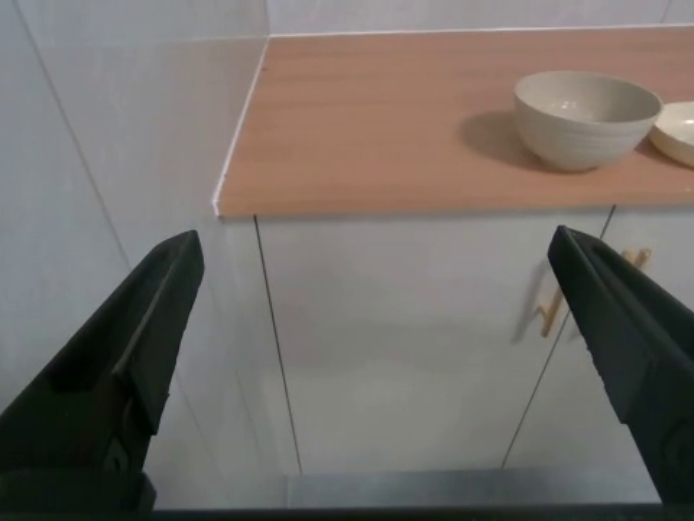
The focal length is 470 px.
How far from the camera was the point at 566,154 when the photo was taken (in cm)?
47.8

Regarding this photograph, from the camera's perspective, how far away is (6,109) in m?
0.19

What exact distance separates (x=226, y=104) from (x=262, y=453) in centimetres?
50.3

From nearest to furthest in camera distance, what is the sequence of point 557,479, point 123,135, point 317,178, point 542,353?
point 123,135
point 317,178
point 542,353
point 557,479

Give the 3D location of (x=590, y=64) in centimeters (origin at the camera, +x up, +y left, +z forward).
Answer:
(33.1, -41.1, 79.5)

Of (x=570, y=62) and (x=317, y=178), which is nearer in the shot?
(x=317, y=178)

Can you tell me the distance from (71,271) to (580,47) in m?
0.92

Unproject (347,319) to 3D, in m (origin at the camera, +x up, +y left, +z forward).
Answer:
(-0.077, 0.000, 0.615)

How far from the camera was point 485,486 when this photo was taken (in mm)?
1015

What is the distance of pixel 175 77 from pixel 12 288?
9.41 inches

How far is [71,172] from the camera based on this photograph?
0.24m

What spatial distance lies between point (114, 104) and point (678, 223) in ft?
1.85

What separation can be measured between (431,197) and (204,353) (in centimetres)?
26.3

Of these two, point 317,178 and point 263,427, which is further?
point 263,427

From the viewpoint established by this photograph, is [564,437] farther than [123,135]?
Yes

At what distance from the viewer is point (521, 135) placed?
517mm

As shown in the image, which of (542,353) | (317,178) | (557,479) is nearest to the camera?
(317,178)

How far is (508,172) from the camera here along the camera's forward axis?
504 mm

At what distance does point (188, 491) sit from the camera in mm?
383

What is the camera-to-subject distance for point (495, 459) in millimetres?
938

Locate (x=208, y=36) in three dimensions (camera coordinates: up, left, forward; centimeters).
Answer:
(21.9, 13.5, 46.0)

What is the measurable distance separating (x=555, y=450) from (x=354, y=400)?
45.9cm

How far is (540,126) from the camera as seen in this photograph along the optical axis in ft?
1.58
